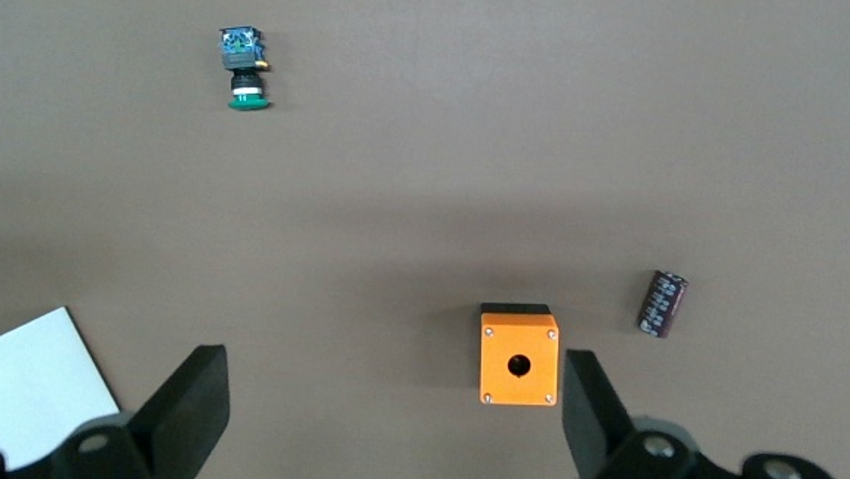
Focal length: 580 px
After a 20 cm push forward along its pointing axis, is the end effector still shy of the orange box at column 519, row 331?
yes

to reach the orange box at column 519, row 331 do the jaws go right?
yes

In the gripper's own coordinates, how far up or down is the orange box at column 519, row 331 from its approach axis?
15.0 cm down

